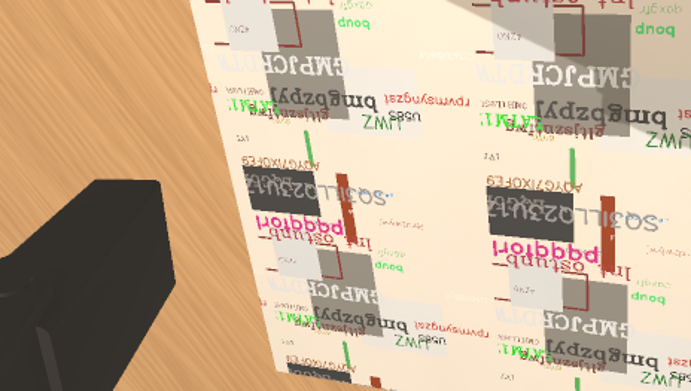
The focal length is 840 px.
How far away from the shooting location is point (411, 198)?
33.7cm

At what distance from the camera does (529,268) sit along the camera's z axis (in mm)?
330

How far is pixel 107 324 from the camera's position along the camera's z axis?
10.8cm

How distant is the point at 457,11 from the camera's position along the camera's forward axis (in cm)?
28.8

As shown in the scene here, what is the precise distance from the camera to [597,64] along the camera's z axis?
27.6 centimetres

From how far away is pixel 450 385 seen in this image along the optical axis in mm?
381

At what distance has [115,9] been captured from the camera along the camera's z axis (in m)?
0.35

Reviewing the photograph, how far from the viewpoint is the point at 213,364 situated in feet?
1.45

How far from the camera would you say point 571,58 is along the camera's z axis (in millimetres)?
279
